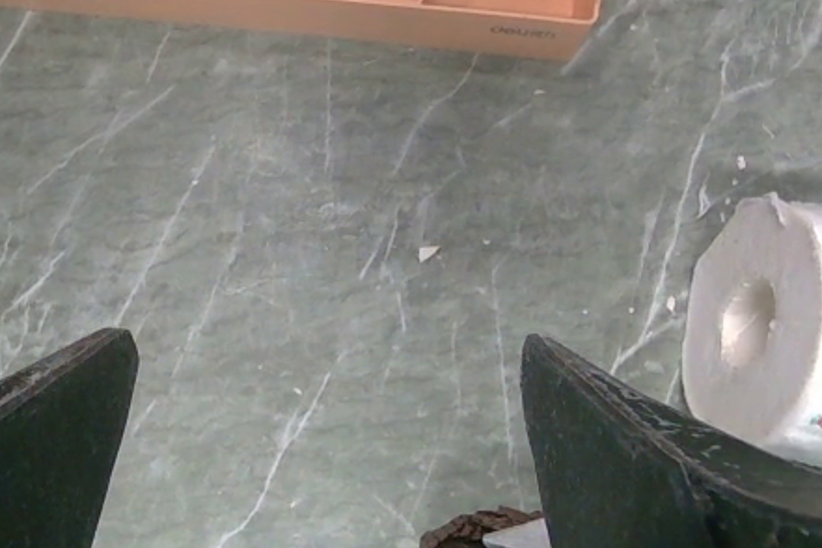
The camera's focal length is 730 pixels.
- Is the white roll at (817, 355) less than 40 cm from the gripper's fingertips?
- yes
